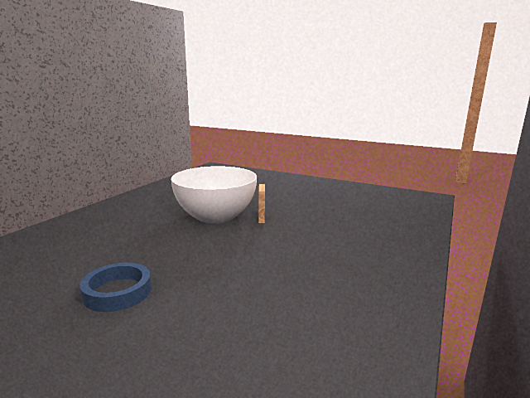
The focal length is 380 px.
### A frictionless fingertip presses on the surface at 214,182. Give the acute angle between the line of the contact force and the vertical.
~70°.

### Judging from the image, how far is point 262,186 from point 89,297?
~428 mm.

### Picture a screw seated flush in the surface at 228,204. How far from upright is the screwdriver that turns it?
~71°.

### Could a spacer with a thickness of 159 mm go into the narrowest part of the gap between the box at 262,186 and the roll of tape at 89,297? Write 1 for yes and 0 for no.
1

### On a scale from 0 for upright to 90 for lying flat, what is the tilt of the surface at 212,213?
~33°.

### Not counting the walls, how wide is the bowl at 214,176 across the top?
~184 mm.

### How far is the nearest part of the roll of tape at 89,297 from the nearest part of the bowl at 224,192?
~198 mm.

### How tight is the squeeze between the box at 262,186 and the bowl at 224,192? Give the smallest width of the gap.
~7 mm.

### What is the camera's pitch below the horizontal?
~19°.

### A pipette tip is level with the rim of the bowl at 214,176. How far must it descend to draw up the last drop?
~89 mm.

